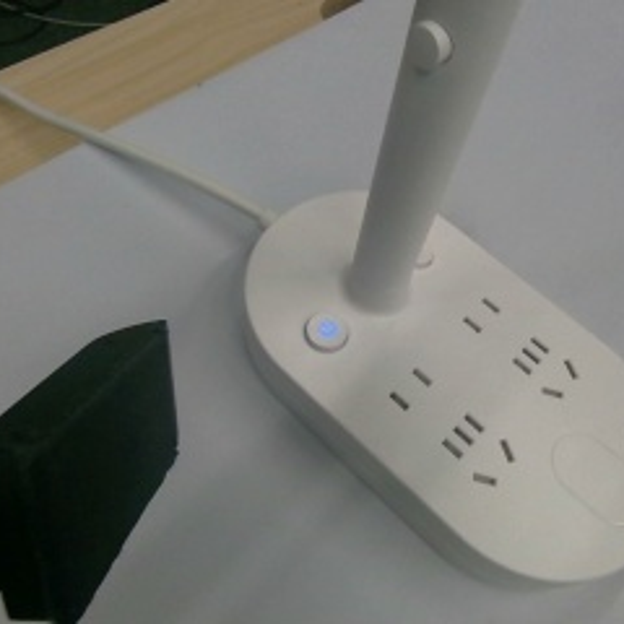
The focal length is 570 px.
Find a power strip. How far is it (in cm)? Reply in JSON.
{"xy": [466, 396], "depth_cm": 20.3}
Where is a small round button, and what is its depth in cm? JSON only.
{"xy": [323, 331], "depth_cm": 20.6}
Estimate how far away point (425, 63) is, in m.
0.123
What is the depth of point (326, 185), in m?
0.282
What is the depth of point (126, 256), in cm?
24.6
